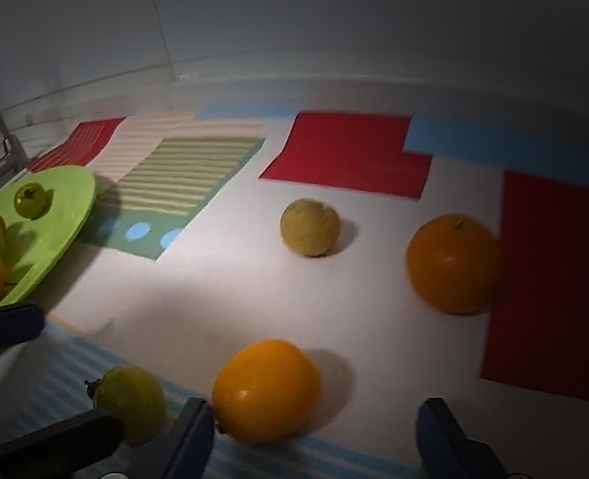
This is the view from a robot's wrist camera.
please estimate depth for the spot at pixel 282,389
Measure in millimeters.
114
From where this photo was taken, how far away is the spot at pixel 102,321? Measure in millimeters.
184
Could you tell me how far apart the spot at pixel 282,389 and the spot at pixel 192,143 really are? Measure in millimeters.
256
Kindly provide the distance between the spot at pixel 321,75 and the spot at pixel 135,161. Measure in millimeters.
171
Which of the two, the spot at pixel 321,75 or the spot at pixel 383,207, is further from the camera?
spot at pixel 321,75
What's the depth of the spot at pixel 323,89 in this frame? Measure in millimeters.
298
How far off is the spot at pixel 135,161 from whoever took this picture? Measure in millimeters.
327
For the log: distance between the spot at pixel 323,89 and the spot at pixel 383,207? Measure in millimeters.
130
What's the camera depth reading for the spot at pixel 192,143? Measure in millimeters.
322
